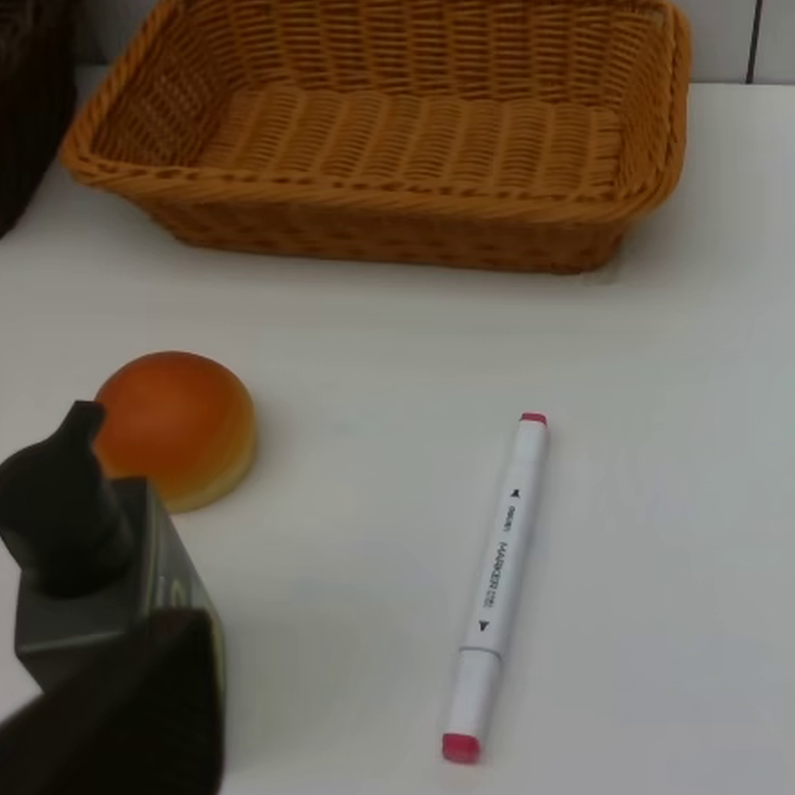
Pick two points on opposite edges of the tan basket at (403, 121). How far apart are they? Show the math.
Physical span ~ 29.5 cm
Opposite edges: (83, 109), (683, 135)
Apparent span = sqrt((683 - 83)**2 + (135 - 109)**2) = 601 px
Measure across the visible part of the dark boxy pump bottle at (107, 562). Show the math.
Physical span ~ 5.2 cm
Opposite edges: (16, 607), (173, 531)
Apparent span = sqrt((173 - 16)**2 + (607 - 531)**2) = 174 px
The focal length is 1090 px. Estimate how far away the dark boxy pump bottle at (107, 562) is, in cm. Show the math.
Distance from the camera = focal length * physical span / apparent span = 1090 * 5.2 / 174 = 32.6 cm
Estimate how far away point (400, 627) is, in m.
0.42
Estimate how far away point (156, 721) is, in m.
0.10
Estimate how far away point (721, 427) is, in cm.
48.7
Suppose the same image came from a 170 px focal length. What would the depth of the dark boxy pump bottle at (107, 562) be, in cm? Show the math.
Distance from the camera = focal length * physical span / apparent span = 170 * 5.2 / 174 = 5.1 cm
